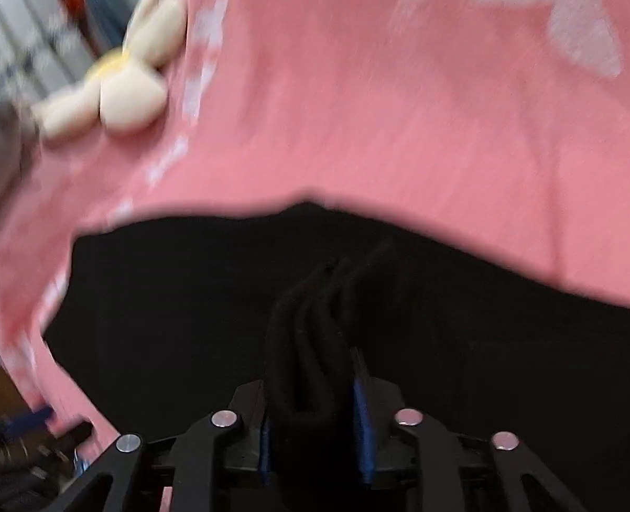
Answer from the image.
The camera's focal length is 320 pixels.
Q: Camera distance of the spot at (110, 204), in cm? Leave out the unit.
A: 53.3
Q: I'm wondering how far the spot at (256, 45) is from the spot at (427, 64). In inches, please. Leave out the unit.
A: 11.0
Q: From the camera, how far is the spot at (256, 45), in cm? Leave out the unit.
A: 44.3
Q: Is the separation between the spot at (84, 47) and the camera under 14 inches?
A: No
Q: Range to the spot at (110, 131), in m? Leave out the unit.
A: 0.541
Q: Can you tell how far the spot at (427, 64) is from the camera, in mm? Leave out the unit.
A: 334
